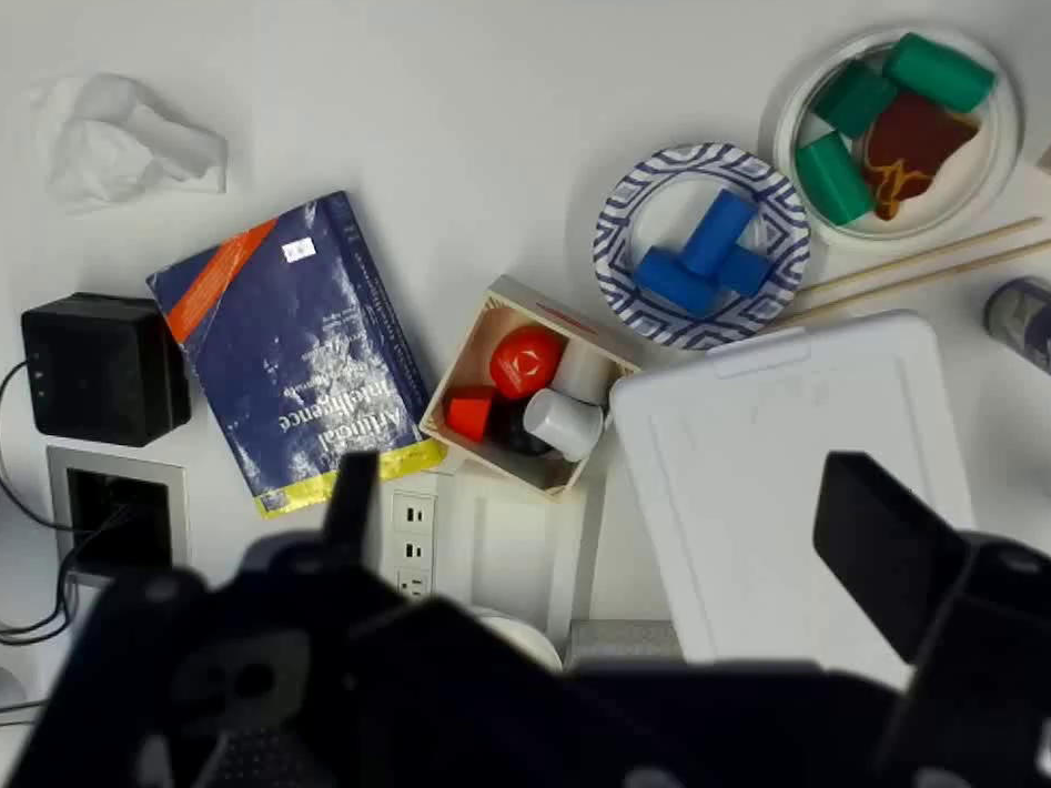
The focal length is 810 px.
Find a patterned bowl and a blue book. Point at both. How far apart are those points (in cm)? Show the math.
Patterned bowl: pixel (617, 240), depth ≈ 60.9 cm
Blue book: pixel (295, 343), depth ≈ 67.5 cm
Offset in the image plane ≈ 26.3 cm
Depth offset = 67.5 − 60.9 = 6.6 cm
Straight-line distance = √(offset in the image plane² + depth offset²) = √(26.3² + 6.6²) = 27.1 cm
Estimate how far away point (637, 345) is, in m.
0.644
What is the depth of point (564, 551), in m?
0.702
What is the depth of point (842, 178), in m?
0.558
